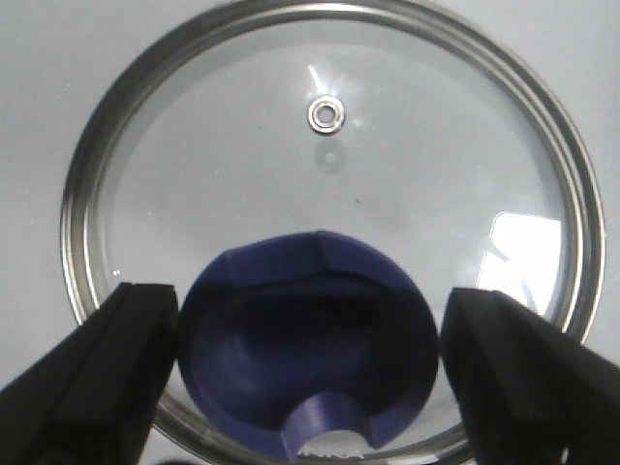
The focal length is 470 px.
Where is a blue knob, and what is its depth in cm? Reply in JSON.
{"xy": [310, 339], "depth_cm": 11.5}
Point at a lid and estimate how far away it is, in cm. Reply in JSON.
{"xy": [329, 185], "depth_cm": 15.9}
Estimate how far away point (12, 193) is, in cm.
17.1
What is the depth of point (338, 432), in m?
0.12
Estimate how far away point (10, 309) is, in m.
0.18
